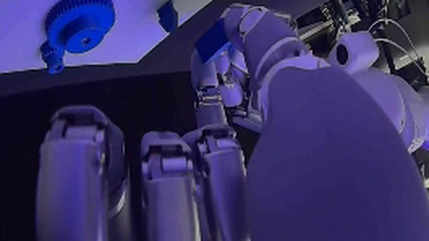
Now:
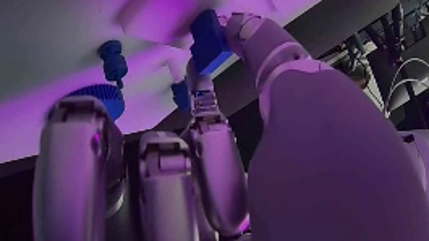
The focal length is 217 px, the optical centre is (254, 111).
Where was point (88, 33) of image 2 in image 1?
out of view
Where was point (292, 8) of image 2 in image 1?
out of view
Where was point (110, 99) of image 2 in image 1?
[103, 6]
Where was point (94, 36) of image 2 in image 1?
out of view
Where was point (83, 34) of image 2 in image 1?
out of view
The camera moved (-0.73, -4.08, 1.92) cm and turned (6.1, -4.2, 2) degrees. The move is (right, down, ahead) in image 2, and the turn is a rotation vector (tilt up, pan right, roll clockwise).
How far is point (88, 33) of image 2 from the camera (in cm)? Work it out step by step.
Same point in image 1: out of view, so can't triangulate
Depth by eye ≈ 9.0 cm
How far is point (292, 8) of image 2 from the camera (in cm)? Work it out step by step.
Same point in image 1: out of view, so can't triangulate
Depth by eye ≈ 19.2 cm
